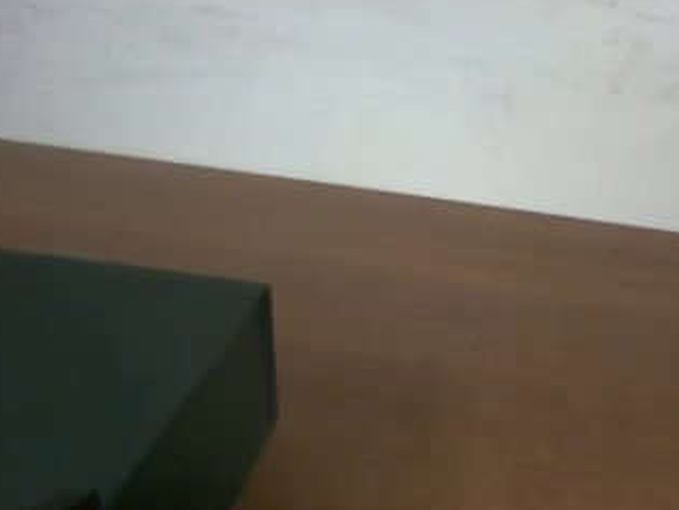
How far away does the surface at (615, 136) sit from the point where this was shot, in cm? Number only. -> 55.9
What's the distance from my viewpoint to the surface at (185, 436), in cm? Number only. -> 26.5
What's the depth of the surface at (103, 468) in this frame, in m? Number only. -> 0.231
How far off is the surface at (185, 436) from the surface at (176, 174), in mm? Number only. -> 457
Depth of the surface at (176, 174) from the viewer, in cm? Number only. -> 68.9
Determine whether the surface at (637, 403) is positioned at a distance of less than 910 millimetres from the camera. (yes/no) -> Yes
